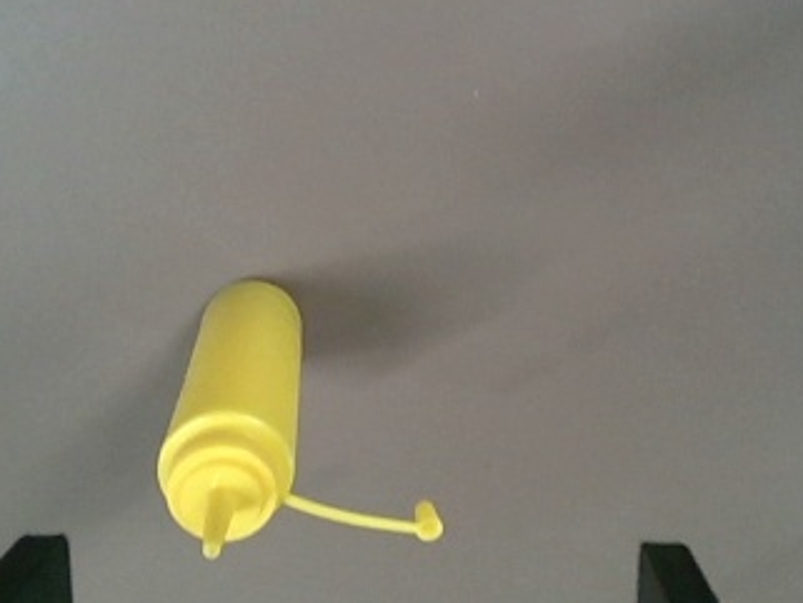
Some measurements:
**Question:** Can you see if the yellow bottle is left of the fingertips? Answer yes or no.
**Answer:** Yes.

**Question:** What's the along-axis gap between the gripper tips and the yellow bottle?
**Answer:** 6.4 inches.

